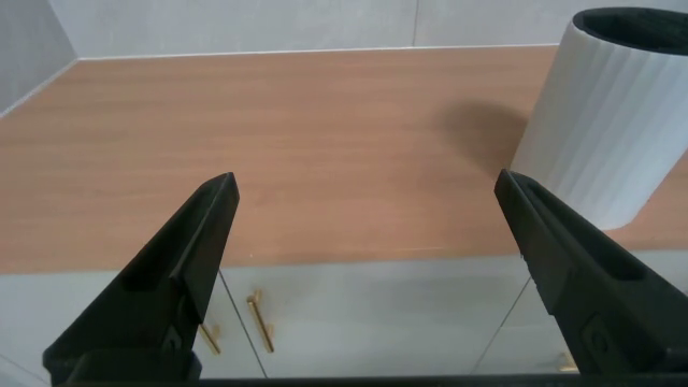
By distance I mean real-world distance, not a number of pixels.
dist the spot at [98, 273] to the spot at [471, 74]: 70 cm.
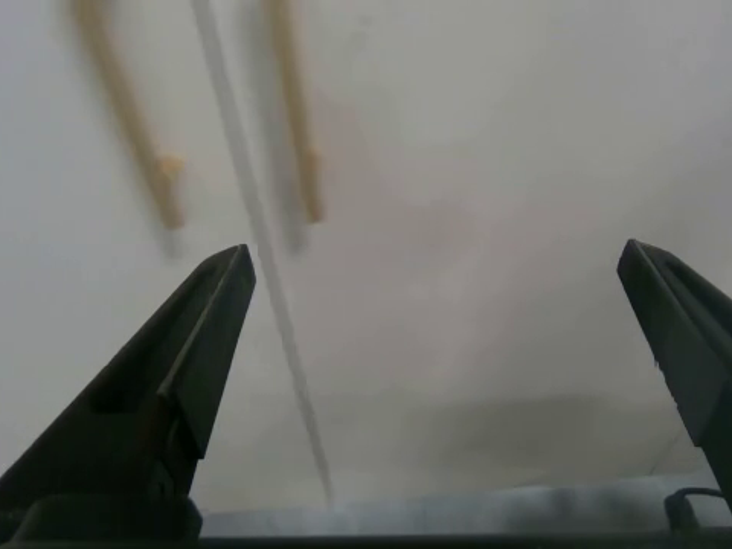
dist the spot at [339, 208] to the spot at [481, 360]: 21 cm.
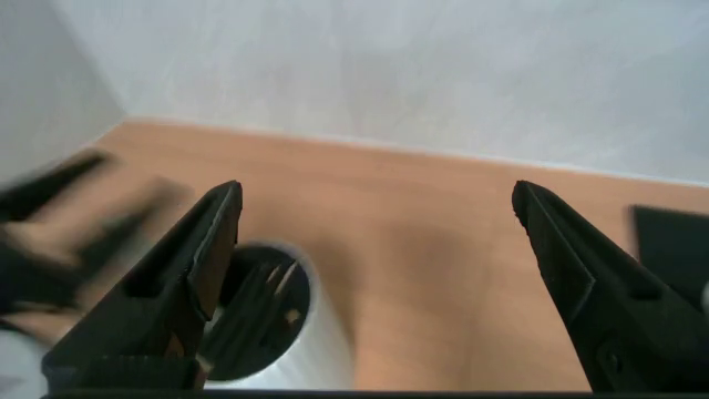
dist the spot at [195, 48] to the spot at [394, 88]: 44 cm.
